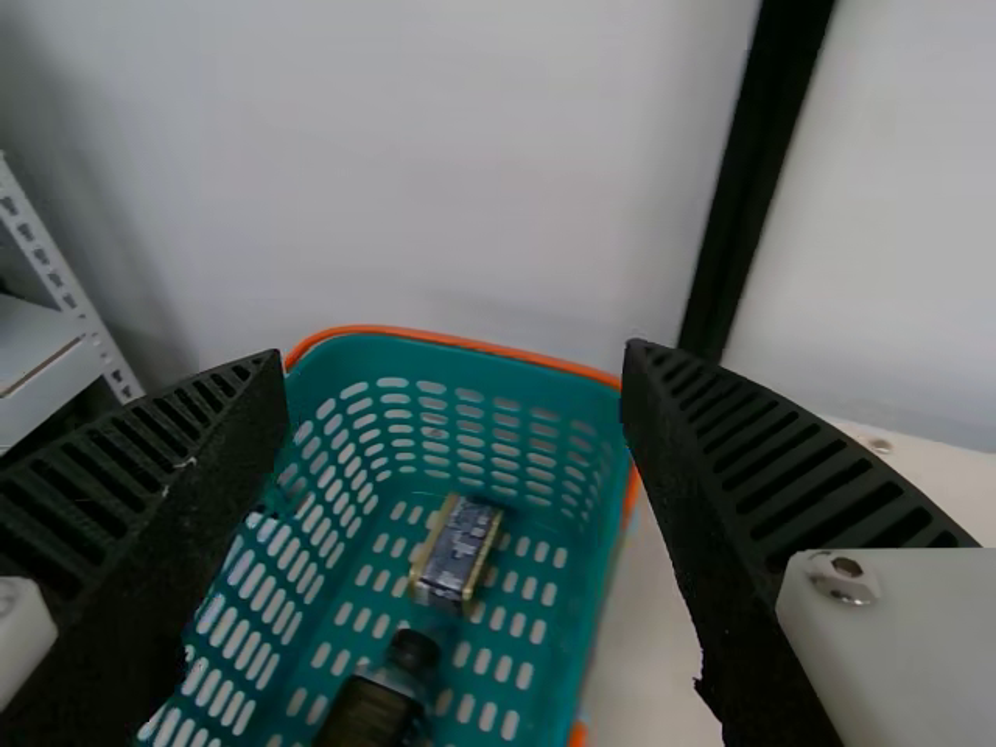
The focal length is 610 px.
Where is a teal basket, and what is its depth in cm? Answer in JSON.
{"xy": [406, 419], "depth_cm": 55.4}
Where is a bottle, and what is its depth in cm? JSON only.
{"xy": [378, 708], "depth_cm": 40.3}
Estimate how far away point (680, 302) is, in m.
0.53
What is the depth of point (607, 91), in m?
0.43
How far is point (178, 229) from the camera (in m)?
0.70
